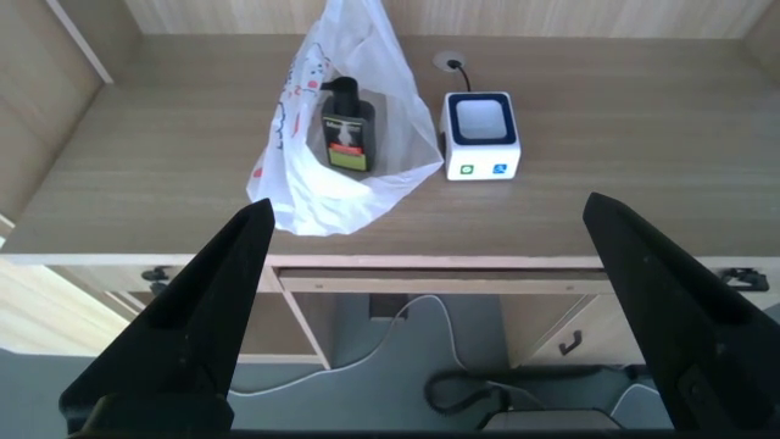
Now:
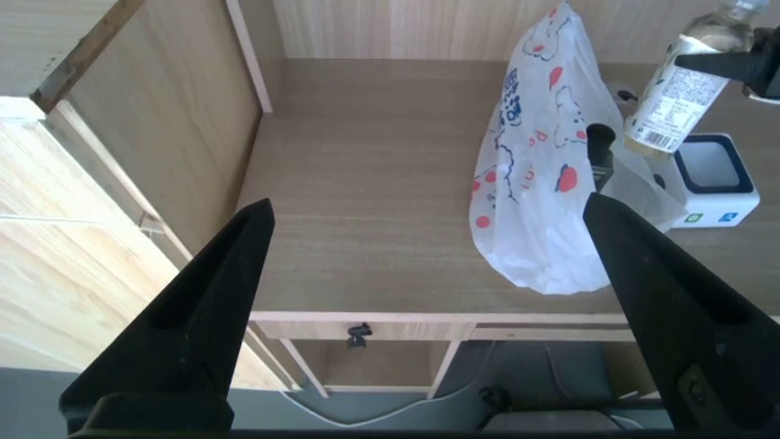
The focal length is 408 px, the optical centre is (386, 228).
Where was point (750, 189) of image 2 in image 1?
[512, 140]
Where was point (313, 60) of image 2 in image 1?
[169, 36]
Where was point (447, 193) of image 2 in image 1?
[254, 151]
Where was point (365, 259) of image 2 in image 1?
[157, 208]
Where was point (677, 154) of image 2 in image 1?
[452, 110]
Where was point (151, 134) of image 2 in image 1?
out of view
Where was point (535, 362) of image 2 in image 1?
[435, 333]
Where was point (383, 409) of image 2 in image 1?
[283, 376]
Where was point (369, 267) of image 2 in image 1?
[159, 215]
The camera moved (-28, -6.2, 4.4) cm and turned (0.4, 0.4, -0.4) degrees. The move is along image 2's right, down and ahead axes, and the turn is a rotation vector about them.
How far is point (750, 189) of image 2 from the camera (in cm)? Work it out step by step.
Match in image 1: (512, 140)
Lens distortion: small
With the camera's turn undone = (512, 140) rotated by (-0.4, -0.4, 0.4) degrees = (509, 144)
Disparity in x = 509 - 750 = -241 px
Pixels from centre = 509 - 386 = 123 px
Depth = (focal length × move right - pixels from centre × move ahead) / disparity = (408 × (-28) - 123 × 4.4) / (-241) = (-11424 - 541.2) / (-241) = -11965.2 / (-241) = 49.6 cm
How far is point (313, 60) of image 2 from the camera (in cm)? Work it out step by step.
Match in image 1: (169, 36)
Lens distortion: small
With the camera's turn undone = (169, 36) rotated by (-0.4, -0.4, 0.4) degrees = (167, 37)
Disparity in x = 167 - 313 = -146 px
Pixels from centre = 167 - 386 = -219 px
Depth = (focal length × move right - pixels from centre × move ahead) / disparity = (408 × (-28) - (-219) × 4.4) / (-146) = (-11424 - (-963.6)) / (-146) = -10460.4 / (-146) = 71.6 cm
